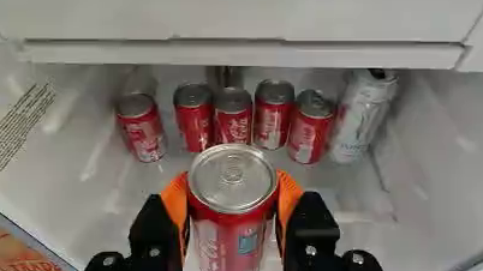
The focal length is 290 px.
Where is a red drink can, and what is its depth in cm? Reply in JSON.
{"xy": [273, 92], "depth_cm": 39.7}
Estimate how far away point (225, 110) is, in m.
0.377
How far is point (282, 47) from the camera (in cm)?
20.3
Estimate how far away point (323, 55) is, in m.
0.207
